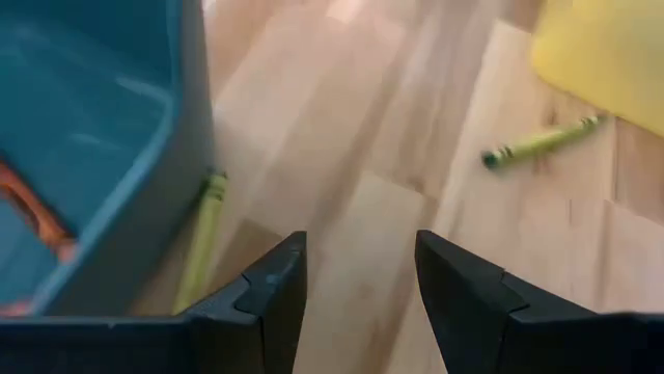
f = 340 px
Seen from the camera, would moving rightward make the gripper's sideways miss of the green crayon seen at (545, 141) worse?
no
To slide the green crayon away from the centre of the photo, which side of it should I push, left or right?
left
